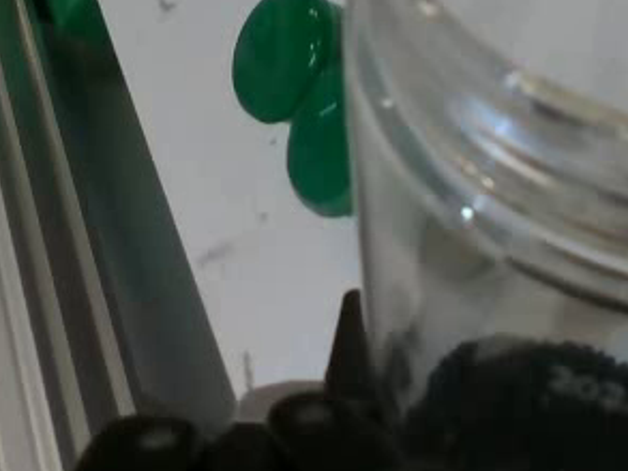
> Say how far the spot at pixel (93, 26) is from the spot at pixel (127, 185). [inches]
4 inches.
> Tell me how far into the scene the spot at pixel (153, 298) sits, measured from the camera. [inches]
31 inches.
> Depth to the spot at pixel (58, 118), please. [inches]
30 inches.
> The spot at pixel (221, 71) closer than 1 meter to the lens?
Yes.
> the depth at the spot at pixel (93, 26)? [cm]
85 centimeters.
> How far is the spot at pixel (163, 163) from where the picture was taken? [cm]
54 centimeters.
